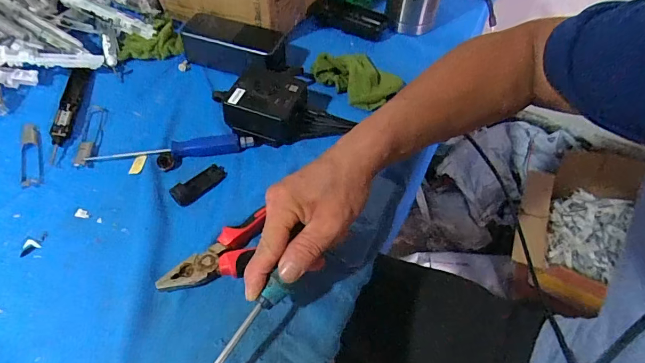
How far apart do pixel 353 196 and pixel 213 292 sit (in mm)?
160

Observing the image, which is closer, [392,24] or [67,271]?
[67,271]

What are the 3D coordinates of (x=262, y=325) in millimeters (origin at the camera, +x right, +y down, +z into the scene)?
(-51, 123, 346)

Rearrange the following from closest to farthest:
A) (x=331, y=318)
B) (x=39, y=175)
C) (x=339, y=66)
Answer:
(x=331, y=318), (x=39, y=175), (x=339, y=66)

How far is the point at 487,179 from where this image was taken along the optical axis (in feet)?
3.42

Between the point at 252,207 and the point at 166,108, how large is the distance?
7.16 inches

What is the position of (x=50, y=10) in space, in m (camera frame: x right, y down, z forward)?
(-0.371, -0.233, 0.550)

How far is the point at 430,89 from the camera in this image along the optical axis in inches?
13.86

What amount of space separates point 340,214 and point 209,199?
0.17 meters

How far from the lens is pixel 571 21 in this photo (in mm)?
350

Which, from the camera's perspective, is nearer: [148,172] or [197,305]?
[197,305]

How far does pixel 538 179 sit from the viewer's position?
963 millimetres

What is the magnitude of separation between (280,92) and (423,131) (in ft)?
0.58

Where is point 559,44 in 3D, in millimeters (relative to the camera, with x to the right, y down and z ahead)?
(207, -120, 352)

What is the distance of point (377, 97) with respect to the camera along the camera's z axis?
20.16 inches

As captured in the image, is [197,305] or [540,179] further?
[540,179]

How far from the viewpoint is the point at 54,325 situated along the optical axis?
341 mm

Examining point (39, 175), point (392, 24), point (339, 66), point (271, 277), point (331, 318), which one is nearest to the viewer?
point (271, 277)

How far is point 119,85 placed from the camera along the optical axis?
51.0cm

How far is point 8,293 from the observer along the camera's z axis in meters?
0.35

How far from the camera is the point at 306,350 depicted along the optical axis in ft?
1.11

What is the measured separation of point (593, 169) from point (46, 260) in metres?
1.12

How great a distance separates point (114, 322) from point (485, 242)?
0.91m
